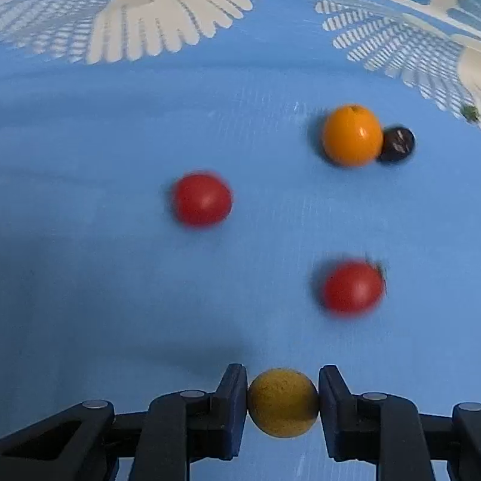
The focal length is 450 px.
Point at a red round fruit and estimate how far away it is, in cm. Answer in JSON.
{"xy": [199, 196], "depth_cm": 22.7}
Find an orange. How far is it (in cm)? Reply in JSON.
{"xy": [352, 137], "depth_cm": 25.7}
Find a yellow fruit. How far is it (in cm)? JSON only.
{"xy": [282, 398], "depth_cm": 12.9}
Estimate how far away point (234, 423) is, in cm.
10.0
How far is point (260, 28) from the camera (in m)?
0.302
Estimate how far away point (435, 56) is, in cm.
34.1
